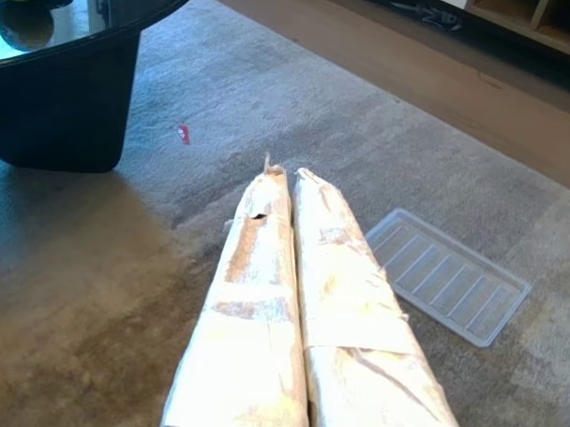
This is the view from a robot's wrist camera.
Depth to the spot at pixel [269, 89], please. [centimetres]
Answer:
144.3 centimetres
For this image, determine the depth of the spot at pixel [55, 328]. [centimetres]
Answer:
85.8 centimetres
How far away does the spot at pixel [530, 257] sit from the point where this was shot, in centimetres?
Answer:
113.7 centimetres
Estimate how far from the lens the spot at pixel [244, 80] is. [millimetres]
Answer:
1456 millimetres
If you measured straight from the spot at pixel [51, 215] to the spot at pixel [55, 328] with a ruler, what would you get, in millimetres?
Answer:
244 millimetres
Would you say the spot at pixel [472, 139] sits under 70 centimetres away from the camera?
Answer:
no
